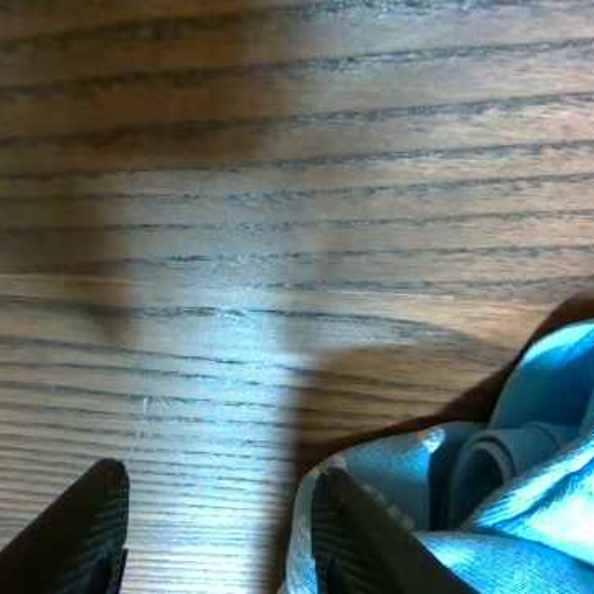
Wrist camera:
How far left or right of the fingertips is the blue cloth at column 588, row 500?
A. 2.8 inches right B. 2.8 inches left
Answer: A
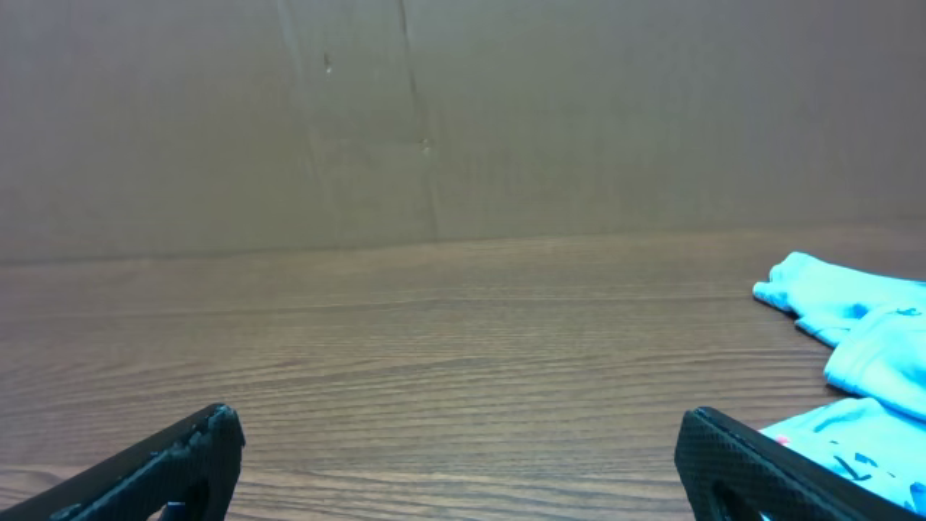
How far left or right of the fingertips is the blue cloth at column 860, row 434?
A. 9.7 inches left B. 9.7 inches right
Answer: B
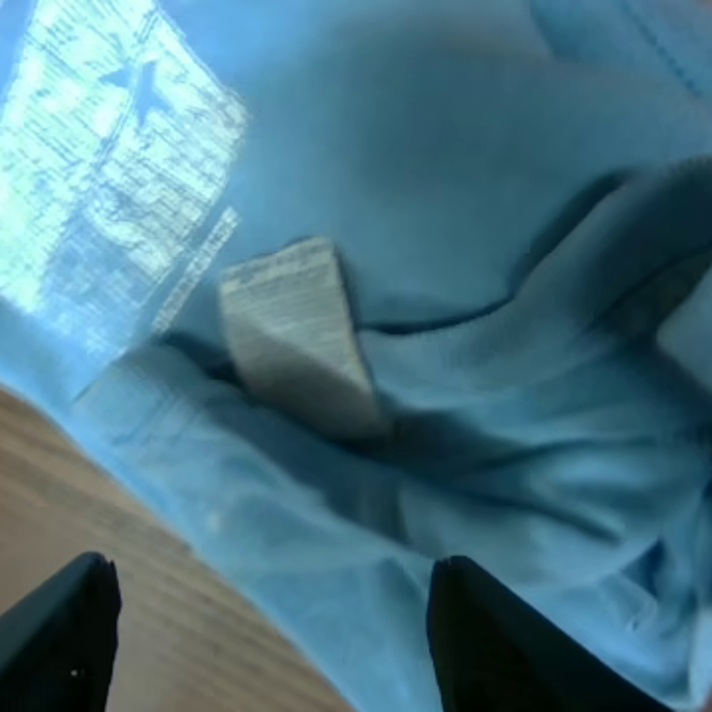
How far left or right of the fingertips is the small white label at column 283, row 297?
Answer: 0.1 inches right
